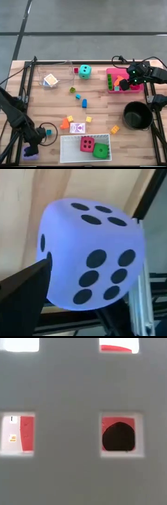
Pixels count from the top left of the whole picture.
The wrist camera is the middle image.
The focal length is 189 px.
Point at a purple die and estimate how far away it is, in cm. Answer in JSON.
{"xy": [90, 263], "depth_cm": 13.6}
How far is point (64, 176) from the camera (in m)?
0.177
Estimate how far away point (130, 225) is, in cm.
16.0
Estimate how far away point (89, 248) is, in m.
0.129
